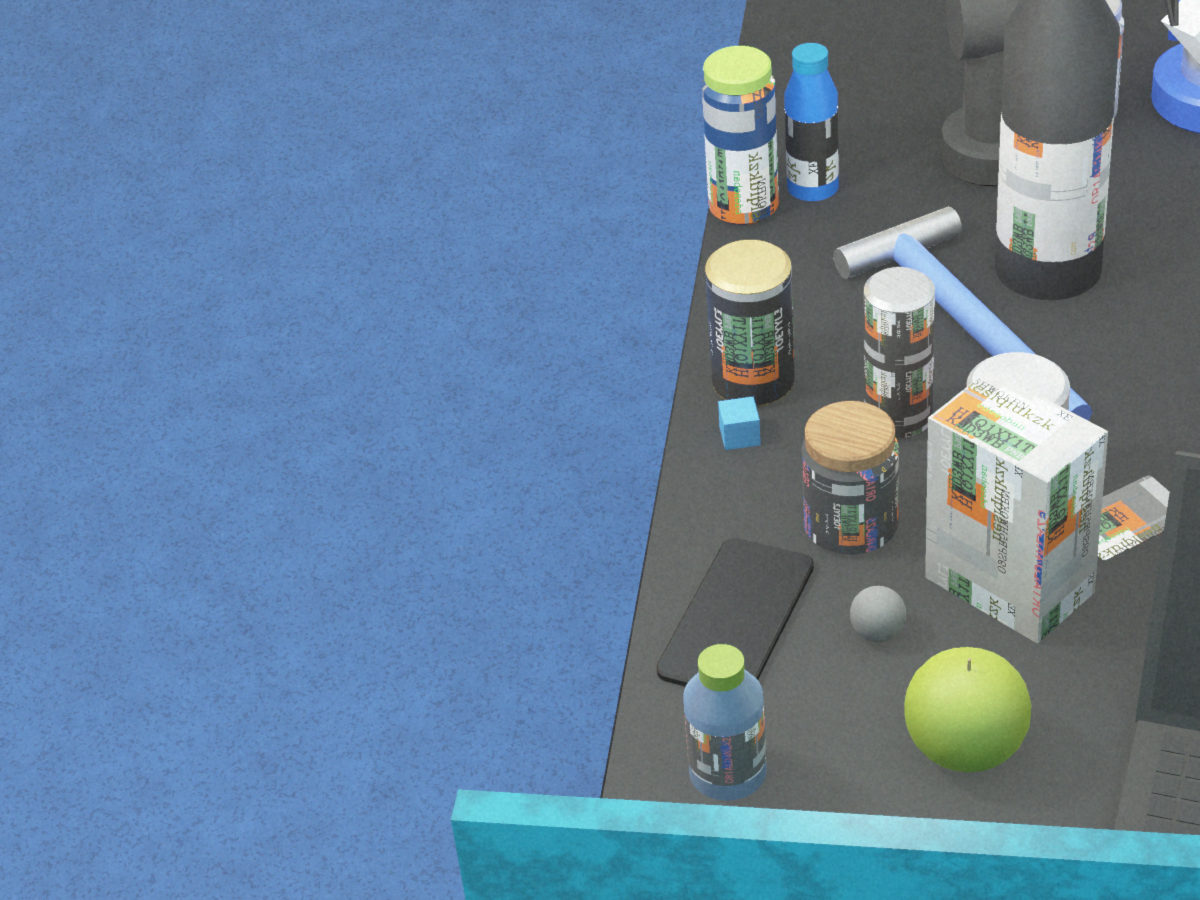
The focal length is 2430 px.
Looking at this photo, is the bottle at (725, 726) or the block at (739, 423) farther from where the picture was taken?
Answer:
The block
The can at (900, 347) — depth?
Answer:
6 feet
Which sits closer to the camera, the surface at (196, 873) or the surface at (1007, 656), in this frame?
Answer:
The surface at (1007, 656)
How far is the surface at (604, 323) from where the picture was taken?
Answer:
10 feet
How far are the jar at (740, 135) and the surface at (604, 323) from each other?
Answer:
3 feet
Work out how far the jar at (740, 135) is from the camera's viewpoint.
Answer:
7 feet
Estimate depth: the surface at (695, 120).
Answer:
11 feet
